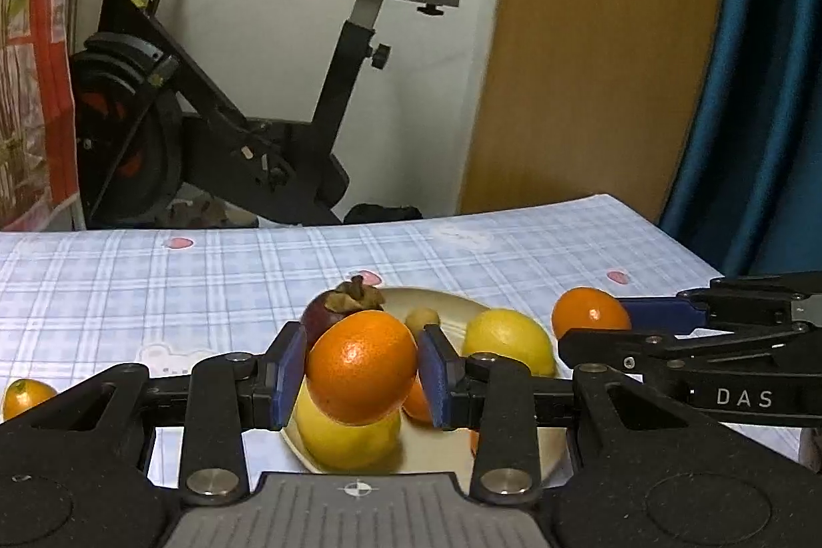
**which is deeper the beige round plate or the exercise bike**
The exercise bike

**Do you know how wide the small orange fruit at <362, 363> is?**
Around 3.4cm

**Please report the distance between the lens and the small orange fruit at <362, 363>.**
Around 13.0cm

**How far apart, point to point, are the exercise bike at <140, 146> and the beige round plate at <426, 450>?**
Around 105.2cm

